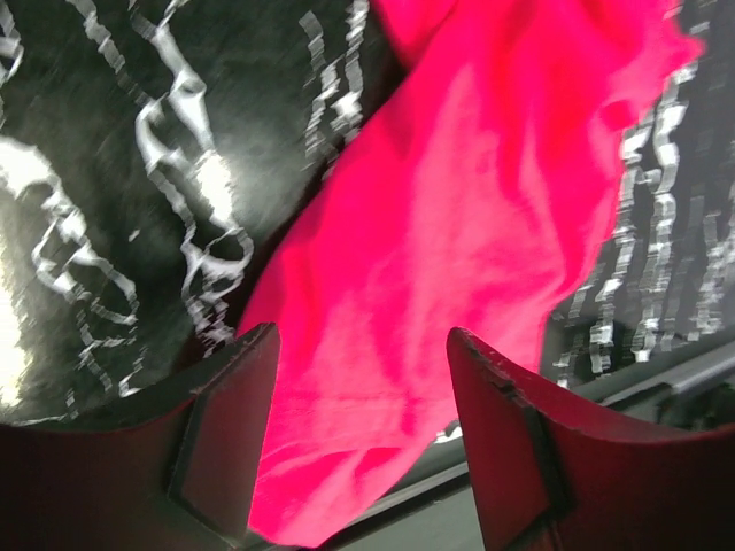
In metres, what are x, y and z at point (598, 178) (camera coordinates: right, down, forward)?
(0.117, -0.052, 0.226)

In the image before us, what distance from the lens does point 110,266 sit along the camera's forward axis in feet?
0.542

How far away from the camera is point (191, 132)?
168mm

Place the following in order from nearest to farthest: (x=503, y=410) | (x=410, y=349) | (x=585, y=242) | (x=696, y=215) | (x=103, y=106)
1. (x=503, y=410)
2. (x=103, y=106)
3. (x=410, y=349)
4. (x=585, y=242)
5. (x=696, y=215)

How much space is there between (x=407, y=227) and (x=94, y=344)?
134 mm

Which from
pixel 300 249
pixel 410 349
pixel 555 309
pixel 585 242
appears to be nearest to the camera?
pixel 300 249

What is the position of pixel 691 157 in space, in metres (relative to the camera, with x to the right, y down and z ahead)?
(0.253, -0.096, 0.347)

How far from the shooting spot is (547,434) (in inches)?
2.83

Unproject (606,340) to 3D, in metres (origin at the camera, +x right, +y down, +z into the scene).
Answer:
(0.185, 0.047, 0.346)

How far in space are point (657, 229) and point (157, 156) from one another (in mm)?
353

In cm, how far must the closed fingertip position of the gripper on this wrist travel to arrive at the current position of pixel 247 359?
4.6

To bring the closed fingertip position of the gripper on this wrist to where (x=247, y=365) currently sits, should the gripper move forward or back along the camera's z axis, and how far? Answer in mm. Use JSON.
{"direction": "back", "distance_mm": 35}

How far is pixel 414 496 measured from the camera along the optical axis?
282mm

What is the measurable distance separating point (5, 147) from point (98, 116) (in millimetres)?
29

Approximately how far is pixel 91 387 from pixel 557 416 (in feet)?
0.557

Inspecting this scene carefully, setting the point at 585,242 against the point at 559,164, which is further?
the point at 585,242

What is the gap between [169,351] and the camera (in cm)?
18.3

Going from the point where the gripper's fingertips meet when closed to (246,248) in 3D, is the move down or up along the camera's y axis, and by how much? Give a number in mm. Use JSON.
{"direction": "up", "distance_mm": 32}

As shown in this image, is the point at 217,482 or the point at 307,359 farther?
the point at 307,359

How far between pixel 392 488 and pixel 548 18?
0.260 metres

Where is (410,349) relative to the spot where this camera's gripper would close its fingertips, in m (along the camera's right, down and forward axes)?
(0.022, 0.015, 0.072)

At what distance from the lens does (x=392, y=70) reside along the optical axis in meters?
0.203

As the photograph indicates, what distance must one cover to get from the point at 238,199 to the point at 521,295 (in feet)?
0.523

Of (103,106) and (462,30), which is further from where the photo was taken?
(462,30)

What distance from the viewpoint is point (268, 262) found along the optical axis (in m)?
0.195

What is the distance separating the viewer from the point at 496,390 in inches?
3.87

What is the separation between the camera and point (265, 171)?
18.5 centimetres
